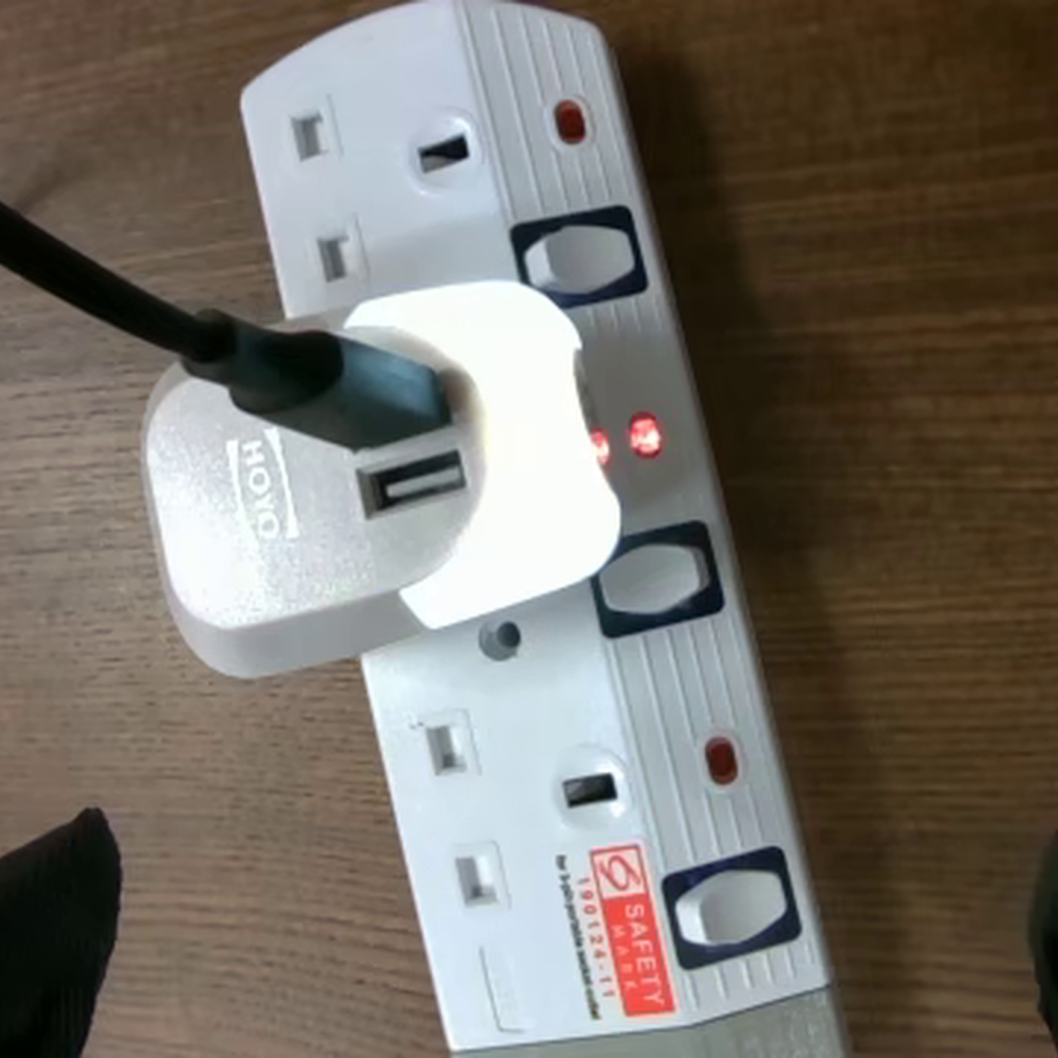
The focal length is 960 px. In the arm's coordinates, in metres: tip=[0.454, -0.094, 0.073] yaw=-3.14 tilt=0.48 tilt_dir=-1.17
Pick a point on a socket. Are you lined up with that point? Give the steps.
Socket: at (530, 739)
Going straight down, the gripper lands at: (650, 747)
Offset right in the image ≈ -0.020 m
Offset up in the image ≈ 0.000 m
Image right, in the arm's axes = (cos(yaw), sin(yaw)) = (cos(-3.14), sin(-3.14)) = (-1.000, -0.002)
Image up, in the arm's axes = (-sin(yaw), cos(yaw)) = (0.002, -1.000)
Move = offset right × image right + offset up × image up = -0.020 × (-1.000, -0.002) + 0.000 × (0.002, -1.000) = (0.020, 0.000) m
Target = tip + move = (0.454, -0.094) + (0.020, 0.000) = (0.474, -0.094) m
Length of the move = √(0.020² + 0.000²) = 0.02000 m
Lined up (within 0.02 m)? 0.02000 ≥ 0.02, so no
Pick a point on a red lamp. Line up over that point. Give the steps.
Red lamp: at (650, 439)
Going straight down, the gripper lands at: (650, 747)
Offset right in the image ≈ -0.001 m
Offset up in the image ≈ 0.050 m
Image right, in the arm's axes = (cos(yaw), sin(yaw)) = (cos(-3.14), sin(-3.14)) = (-1.000, -0.002)
Image up, in the arm's axes = (-sin(yaw), cos(yaw)) = (0.002, -1.000)
Move = offset right × image right + offset up × image up = -0.001 × (-1.000, -0.002) + 0.050 × (0.002, -1.000) = (0.001, -0.050) m
Target = tip + move = (0.454, -0.094) + (0.001, -0.050) = (0.455, -0.144) m
Length of the move = √(0.001² + (-0.050)²) = 0.050 m
Lined up already (within 0.02 m)? 0.050 ≥ 0.02, so no
